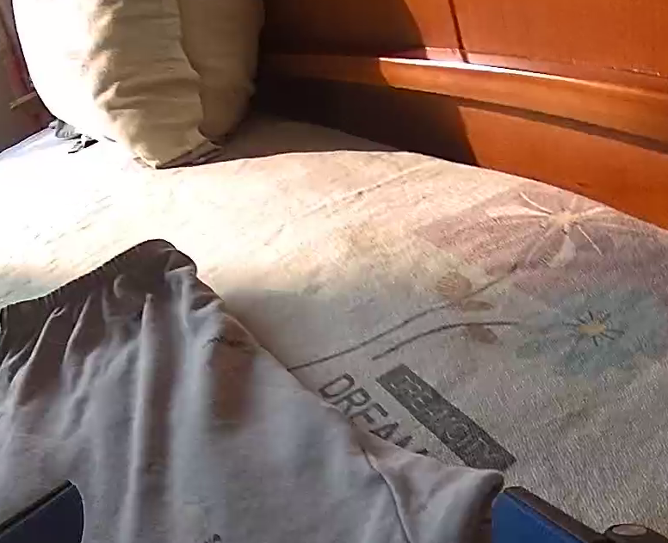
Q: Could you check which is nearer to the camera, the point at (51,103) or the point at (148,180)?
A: The point at (148,180)
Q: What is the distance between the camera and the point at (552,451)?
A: Around 200 mm
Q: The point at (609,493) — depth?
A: Around 179 mm
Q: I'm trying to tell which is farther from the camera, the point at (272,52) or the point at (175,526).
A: The point at (272,52)
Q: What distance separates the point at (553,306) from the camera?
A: Around 275 mm
